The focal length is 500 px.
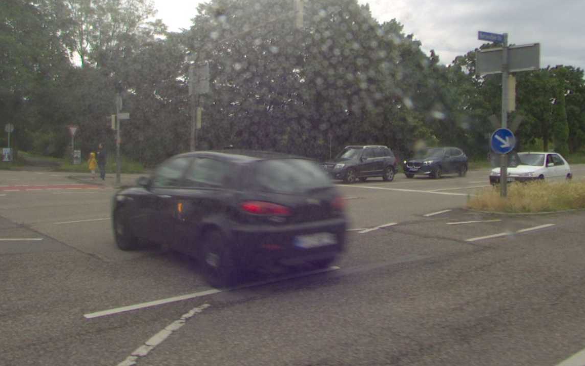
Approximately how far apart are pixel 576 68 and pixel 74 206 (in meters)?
73.8

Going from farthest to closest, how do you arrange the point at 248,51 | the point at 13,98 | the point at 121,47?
the point at 13,98 > the point at 121,47 > the point at 248,51

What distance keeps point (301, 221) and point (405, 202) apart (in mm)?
10121

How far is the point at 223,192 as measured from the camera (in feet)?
17.8

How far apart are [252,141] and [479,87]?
33495mm

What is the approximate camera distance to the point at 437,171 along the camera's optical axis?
2639 centimetres

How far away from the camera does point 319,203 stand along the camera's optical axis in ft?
16.3

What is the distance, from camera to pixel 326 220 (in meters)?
5.01

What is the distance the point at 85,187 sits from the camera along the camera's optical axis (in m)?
18.9

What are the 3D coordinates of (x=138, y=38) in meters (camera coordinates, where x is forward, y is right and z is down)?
(39.06, -12.33, -11.02)

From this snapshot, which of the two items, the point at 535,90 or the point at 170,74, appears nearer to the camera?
the point at 170,74

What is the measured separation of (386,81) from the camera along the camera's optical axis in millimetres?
39802

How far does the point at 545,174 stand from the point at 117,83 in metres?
27.5

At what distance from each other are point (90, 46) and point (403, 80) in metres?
27.8

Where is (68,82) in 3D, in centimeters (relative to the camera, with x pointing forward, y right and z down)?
(3740, -1703, -733)

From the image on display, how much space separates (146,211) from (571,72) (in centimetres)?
7684

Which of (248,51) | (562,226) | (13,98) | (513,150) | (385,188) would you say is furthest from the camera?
(13,98)

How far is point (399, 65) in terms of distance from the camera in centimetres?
4280

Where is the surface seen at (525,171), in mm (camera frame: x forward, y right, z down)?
(17615, 8031, -400)

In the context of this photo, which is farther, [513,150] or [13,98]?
[13,98]

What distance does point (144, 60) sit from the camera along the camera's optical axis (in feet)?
117

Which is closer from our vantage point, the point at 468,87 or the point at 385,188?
the point at 385,188

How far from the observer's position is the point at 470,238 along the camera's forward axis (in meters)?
8.64
